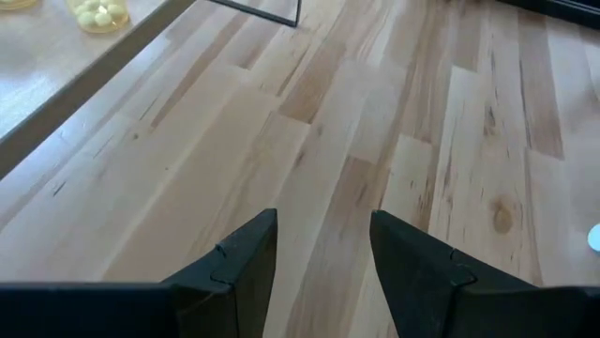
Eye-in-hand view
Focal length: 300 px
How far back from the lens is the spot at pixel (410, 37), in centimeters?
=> 40.5
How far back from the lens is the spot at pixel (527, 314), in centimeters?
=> 4.4
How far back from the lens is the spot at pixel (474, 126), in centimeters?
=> 33.1
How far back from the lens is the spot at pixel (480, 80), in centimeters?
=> 37.4
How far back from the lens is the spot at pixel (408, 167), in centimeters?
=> 29.2
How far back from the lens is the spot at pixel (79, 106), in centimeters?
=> 12.6
